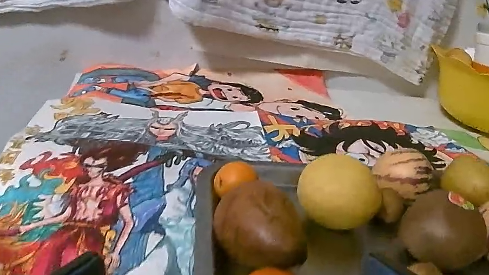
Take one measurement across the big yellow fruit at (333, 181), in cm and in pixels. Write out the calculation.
Real span ≈ 5.8 cm
Endpoints: (322, 156), (353, 228)
Apparent span = sqrt((353 - 322)^2 + (228 - 156)^2) = 78 px
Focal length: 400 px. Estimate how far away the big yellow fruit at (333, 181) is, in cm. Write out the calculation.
Distance from the camera = focal length * real span / apparent span = 400 * 5.8 / 78 = 29.7 cm
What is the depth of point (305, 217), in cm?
30.5
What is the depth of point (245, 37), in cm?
57.8
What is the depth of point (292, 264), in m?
0.216
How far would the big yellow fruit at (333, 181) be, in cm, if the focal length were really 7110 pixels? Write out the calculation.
Distance from the camera = focal length * real span / apparent span = 7110 * 5.8 / 78 = 528.7 cm
